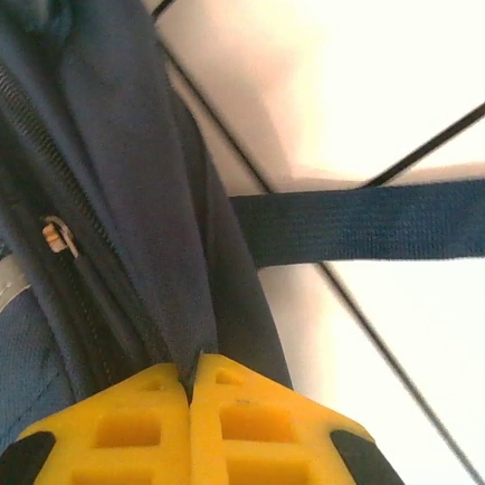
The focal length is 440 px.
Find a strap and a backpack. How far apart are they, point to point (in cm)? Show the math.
Strap: pixel (474, 217), depth ≈ 12.6 cm
Backpack: pixel (37, 239), depth ≈ 13.0 cm
Gap across the image ≈ 12.7 cm
Depth gap = 13.0 − 12.6 = 0.4 cm
Total distance = √(gap across the image² + depth gap²) = √(12.7² + 0.4²) = 12.7 cm
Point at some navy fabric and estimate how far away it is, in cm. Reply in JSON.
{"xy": [9, 381], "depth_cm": 13.8}
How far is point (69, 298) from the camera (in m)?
0.127
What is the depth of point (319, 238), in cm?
13.9
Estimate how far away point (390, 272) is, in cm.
14.0
